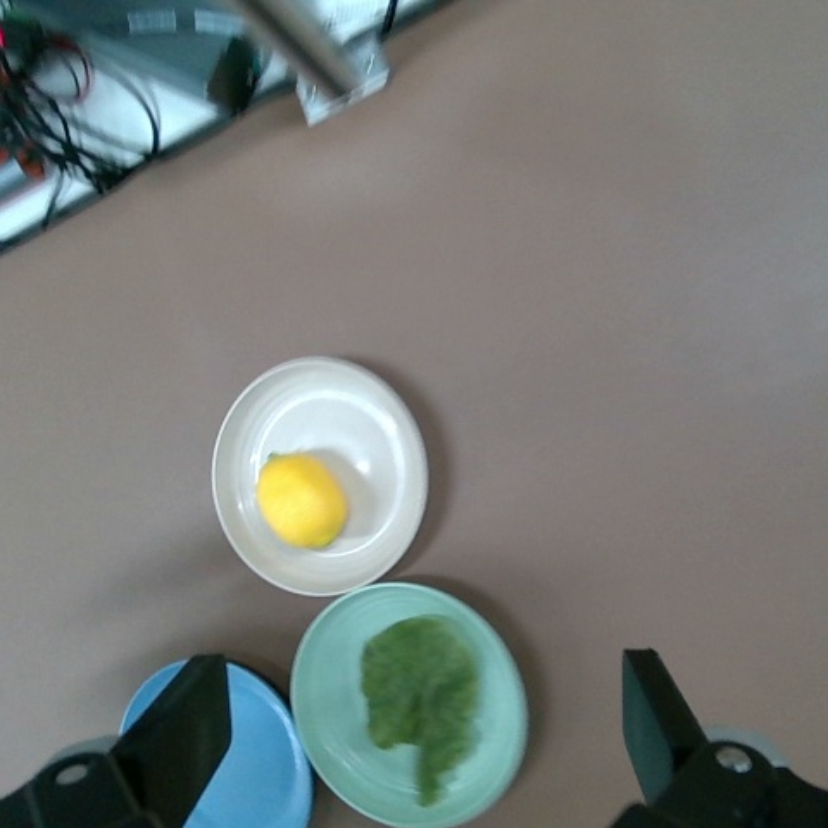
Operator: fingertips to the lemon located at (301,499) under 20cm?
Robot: no
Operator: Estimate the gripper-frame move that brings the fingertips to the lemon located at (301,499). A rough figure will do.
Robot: left 5in, then down 2in, then forward 14in
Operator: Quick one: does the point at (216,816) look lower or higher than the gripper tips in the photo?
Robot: lower
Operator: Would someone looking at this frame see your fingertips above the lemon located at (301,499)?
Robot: no
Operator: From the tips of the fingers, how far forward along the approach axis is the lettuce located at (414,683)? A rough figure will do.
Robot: 14in
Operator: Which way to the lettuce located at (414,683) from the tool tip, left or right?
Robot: left
